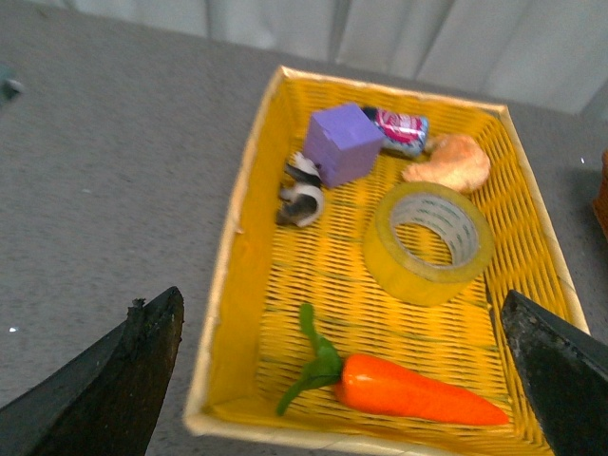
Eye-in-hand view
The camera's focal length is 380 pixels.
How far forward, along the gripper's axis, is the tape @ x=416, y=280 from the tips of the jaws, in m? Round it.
0.18 meters
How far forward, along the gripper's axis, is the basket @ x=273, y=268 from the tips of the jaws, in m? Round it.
0.21 meters
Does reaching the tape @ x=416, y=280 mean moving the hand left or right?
right
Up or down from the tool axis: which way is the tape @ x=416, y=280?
down
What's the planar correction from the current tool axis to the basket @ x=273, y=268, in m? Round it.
left: 0.04 meters and down: 0.14 meters
